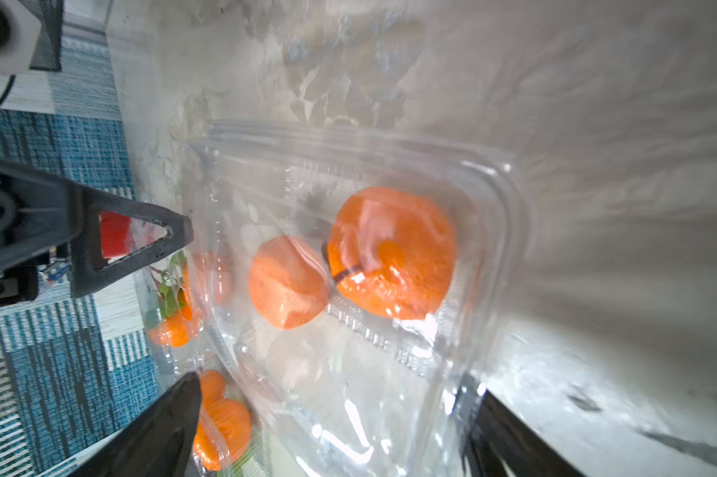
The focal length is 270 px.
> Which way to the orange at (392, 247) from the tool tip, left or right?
Going by the photo, right.
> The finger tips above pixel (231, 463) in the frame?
Yes.
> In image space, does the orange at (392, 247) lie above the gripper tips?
Yes.
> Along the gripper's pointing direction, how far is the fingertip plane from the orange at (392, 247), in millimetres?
Estimated 36 mm.
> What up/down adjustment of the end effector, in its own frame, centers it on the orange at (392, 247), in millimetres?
Go 35 mm up.
